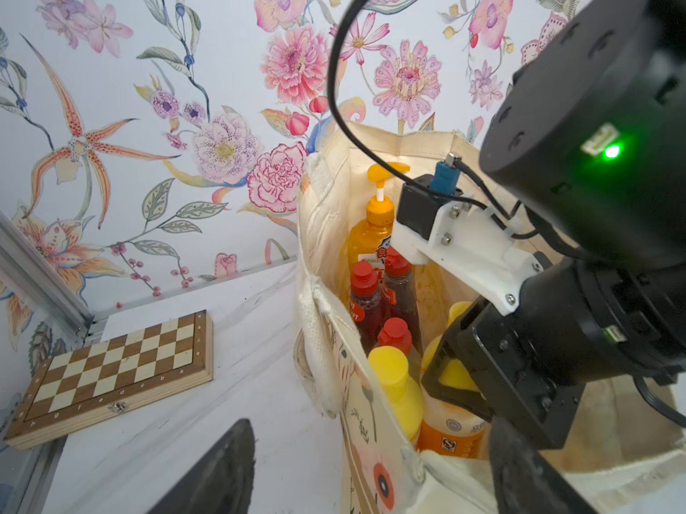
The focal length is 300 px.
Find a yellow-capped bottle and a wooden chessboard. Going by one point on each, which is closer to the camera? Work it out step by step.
Yellow-capped bottle: at (387, 358), depth ≈ 22.0 cm
Wooden chessboard: at (89, 385), depth ≈ 43.5 cm
Comparison: 22.0 < 43.5
Answer: yellow-capped bottle
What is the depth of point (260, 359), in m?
0.490
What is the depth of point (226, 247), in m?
0.637
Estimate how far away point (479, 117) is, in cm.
70.7
